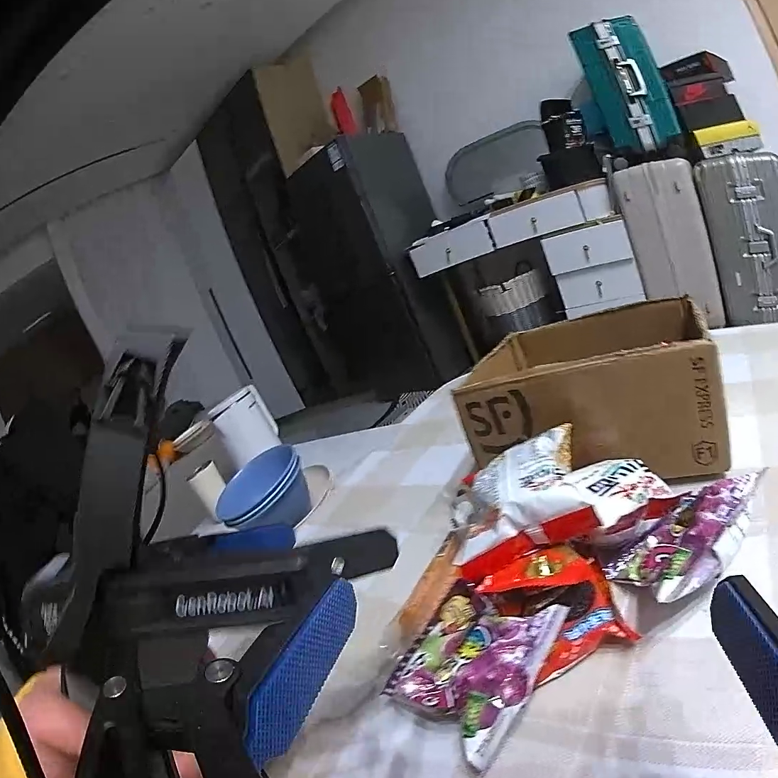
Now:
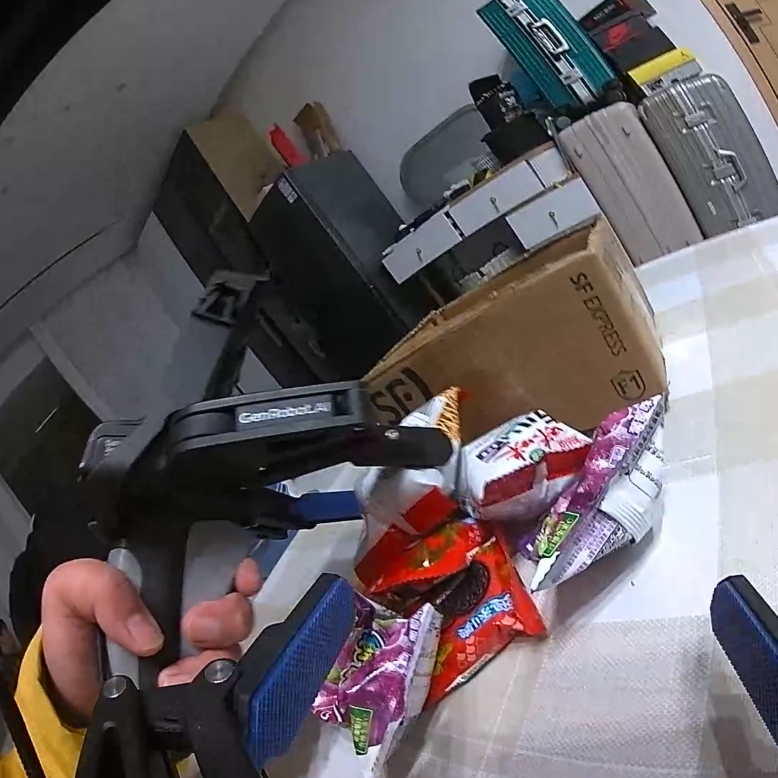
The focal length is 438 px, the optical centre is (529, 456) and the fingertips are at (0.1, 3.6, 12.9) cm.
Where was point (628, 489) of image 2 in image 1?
[727, 538]
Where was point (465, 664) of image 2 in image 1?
[564, 662]
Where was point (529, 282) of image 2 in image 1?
[655, 351]
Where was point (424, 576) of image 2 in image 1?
[542, 583]
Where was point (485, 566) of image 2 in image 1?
[590, 581]
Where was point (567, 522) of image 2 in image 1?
[682, 555]
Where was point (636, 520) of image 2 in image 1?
[727, 561]
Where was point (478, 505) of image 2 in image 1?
[601, 532]
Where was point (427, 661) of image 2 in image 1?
[540, 655]
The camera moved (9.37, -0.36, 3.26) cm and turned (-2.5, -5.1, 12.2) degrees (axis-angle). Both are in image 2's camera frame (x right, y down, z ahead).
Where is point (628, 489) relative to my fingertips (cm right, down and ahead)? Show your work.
Match in image 1: (727, 538)
Lens distortion: too large to triangulate
Depth by eye ≈ 17.0 cm
Right of the camera = (x - centre x) * depth / focal length = (628 - 529) * 17.0 / 438 = 3.8 cm
Down from the camera = (y - centre y) * depth / focal length = (489 - 456) * 17.0 / 438 = 1.3 cm
Offset = (right, down, depth) - fingertips = (3.8, 1.3, 17.0) - (0.1, 3.6, 12.9) = (3.7, -2.3, 4.1) cm
Between the fingers? no
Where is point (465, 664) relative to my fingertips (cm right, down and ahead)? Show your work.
Match in image 1: (564, 662)
Lens distortion: too large to triangulate
Depth by eye ≈ 19.1 cm
Right of the camera ≈ -3.1 cm
Down from the camera ≈ 9.9 cm
Offset = (right, down, depth) - fingertips = (-3.1, 9.9, 19.1) - (0.1, 3.6, 12.9) = (-3.2, 6.3, 6.2) cm
Between the fingers? no
